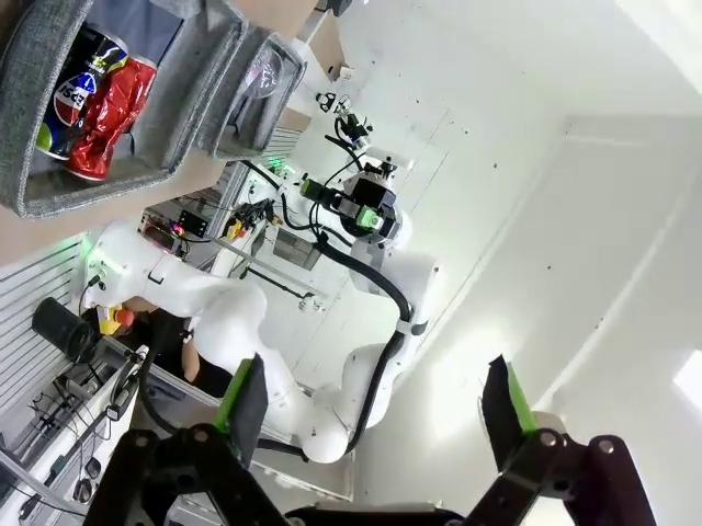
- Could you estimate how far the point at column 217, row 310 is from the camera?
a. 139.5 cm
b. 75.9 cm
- b
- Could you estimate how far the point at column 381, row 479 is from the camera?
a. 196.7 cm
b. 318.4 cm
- b
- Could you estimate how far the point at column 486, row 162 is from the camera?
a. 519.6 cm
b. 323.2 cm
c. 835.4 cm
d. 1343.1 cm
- b
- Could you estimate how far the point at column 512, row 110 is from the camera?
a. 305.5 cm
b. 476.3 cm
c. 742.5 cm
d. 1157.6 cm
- a
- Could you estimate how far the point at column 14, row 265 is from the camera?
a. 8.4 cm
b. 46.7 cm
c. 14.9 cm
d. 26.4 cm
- b
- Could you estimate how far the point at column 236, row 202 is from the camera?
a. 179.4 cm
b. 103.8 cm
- a
